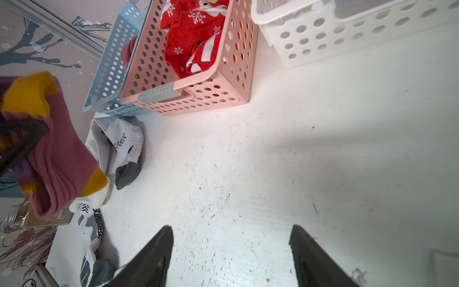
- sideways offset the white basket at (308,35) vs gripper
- Right 7.3cm.
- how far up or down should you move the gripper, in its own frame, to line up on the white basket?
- Up 10.4cm.
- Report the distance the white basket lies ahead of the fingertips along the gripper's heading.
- 11.8cm.
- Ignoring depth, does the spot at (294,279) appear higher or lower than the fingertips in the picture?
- Lower.
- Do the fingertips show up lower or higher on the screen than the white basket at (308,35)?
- Lower.
